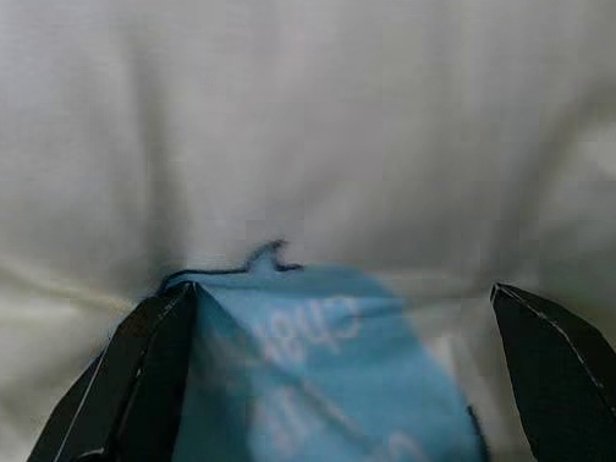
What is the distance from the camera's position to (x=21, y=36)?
7.9cm

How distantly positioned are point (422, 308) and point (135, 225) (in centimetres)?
6.2

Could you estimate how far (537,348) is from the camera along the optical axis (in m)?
0.092

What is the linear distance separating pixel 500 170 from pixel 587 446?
50 mm

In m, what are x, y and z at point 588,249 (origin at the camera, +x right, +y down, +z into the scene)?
(0.059, 0.004, 0.104)

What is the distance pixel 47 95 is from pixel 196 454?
7.2cm

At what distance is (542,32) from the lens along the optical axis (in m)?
0.081

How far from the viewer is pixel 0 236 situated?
0.293 feet

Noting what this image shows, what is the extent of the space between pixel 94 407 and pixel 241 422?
3.8cm

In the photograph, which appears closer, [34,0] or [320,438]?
[34,0]

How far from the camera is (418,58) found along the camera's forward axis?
0.273 ft

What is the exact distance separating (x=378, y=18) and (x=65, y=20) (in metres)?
0.050

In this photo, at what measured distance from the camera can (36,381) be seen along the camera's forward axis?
0.099m

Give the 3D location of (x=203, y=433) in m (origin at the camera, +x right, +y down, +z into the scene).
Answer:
(-0.021, 0.041, 0.099)

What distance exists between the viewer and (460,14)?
0.079m

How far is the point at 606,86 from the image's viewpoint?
0.284 ft

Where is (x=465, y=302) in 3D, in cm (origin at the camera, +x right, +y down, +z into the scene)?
(3.4, 1.5, 10.5)

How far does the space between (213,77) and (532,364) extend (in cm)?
7.8

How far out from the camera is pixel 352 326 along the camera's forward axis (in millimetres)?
104
